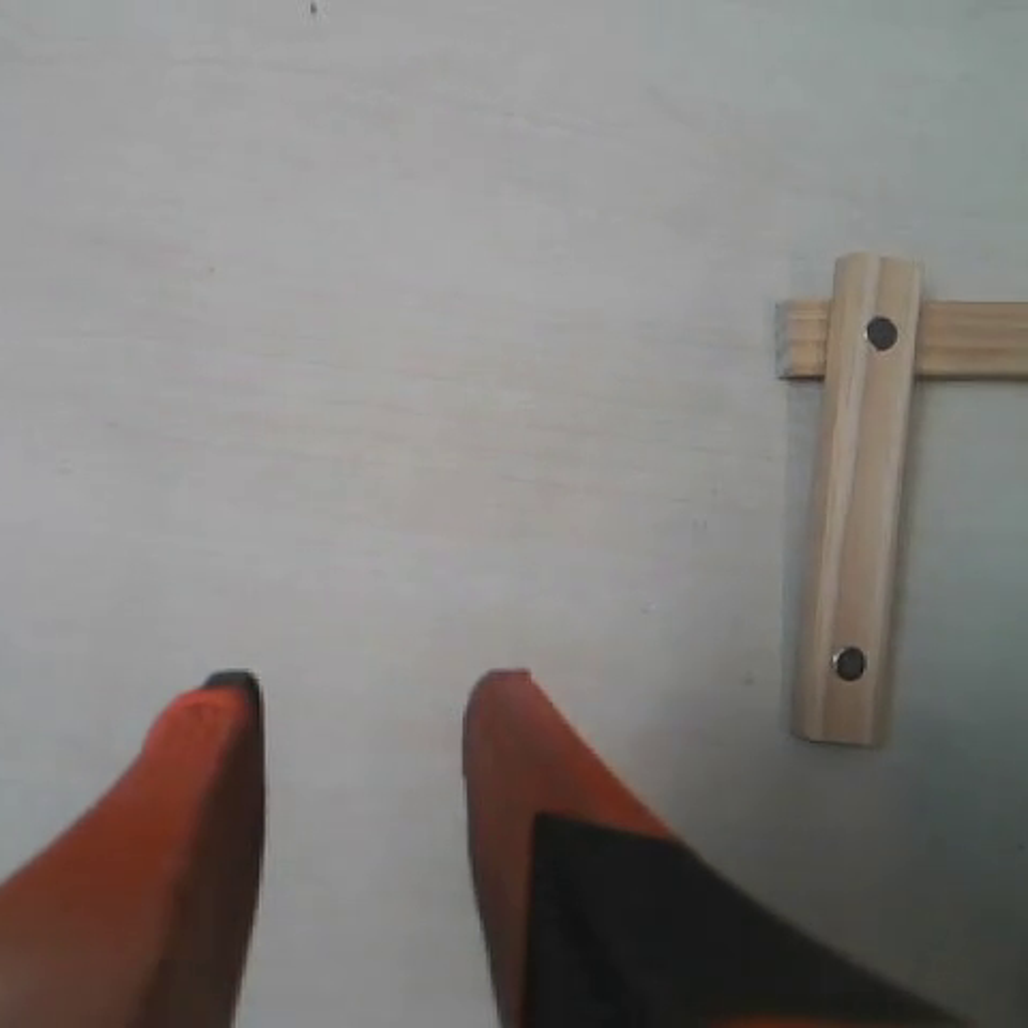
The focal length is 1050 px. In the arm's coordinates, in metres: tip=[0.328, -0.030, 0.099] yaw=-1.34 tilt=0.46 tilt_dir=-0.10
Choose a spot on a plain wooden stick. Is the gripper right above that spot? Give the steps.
Plain wooden stick: at (842, 686)
Where the gripper would land: (289, 653)
Offset right in the picture ≈ 0.121 m
Offset up in the picture ≈ -0.008 m
Picture right, in the arm's axes = (cos(yaw), sin(yaw)) = (cos(-1.34), sin(-1.34)) = (0.229, -0.973)
Picture up, in the arm's axes = (-sin(yaw), cos(yaw)) = (0.973, 0.229)
Move = offset right × picture right + offset up × picture up = 0.121 × (0.229, -0.973) + (-0.008) × (0.973, 0.229) = (0.020, -0.120) m
Target = tip + move = (0.328, -0.030) + (0.020, -0.120) = (0.348, -0.150) m
Length of the move = √(0.020² + (-0.120)²) = 0.122 m
Lined up (within 0.02 m)? 0.122 ≥ 0.02, so no
